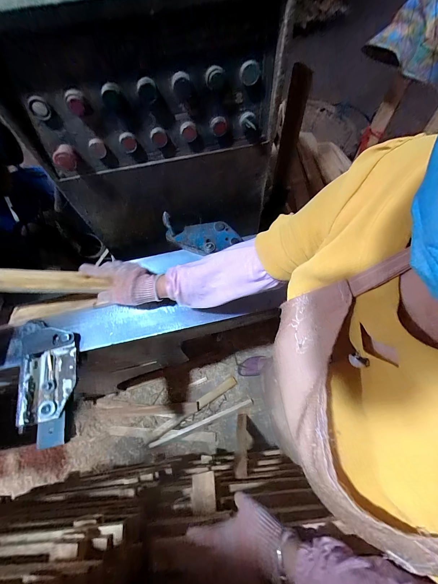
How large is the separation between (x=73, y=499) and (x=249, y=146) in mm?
957

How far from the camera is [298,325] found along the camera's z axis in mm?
283

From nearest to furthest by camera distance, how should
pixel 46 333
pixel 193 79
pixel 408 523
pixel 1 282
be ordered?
pixel 408 523 < pixel 193 79 < pixel 1 282 < pixel 46 333

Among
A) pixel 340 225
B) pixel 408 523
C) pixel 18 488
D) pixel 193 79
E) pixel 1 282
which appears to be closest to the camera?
pixel 408 523

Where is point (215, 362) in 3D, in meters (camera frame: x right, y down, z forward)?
(-0.016, 0.363, 1.315)

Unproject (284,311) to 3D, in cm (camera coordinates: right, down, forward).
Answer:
(8.3, 2.5, 32.6)

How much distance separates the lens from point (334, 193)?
272 millimetres

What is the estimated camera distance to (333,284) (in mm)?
254

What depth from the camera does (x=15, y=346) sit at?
600 mm

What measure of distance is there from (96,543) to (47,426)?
0.225 metres

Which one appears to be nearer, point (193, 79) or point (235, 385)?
point (193, 79)

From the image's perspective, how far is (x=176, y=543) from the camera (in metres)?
0.455

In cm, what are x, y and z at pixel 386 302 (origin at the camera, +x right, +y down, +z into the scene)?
(13.5, 0.8, 20.6)

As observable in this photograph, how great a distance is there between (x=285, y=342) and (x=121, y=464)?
1.221 metres

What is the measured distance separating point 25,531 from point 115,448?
775 millimetres

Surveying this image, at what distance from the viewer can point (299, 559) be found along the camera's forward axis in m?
0.331

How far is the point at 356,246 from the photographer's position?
23.7 centimetres

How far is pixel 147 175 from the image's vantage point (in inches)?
20.66

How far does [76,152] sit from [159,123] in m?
0.153

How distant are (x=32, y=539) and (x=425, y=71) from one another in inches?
54.19

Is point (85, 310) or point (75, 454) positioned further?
point (75, 454)

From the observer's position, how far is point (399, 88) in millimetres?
838

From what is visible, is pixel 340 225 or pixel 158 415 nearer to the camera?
pixel 340 225
